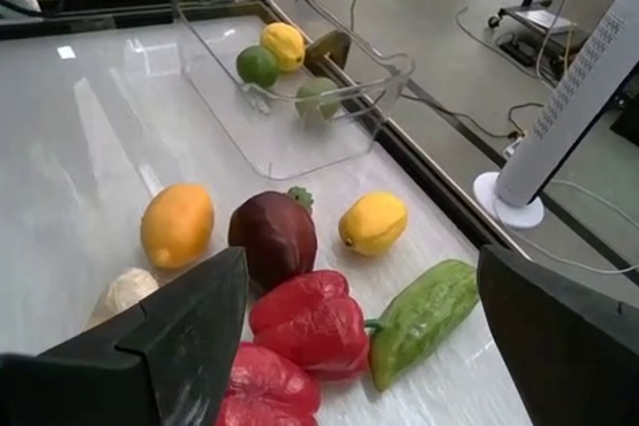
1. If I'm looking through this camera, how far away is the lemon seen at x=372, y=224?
14.7 in
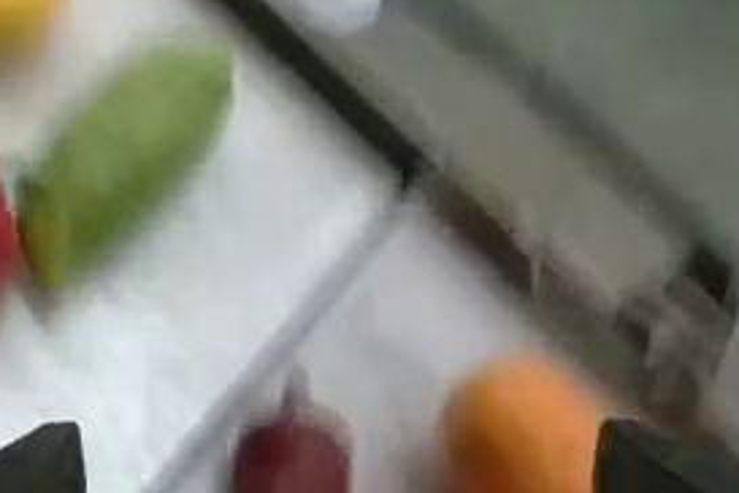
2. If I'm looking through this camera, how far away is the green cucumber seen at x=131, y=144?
12.8 in
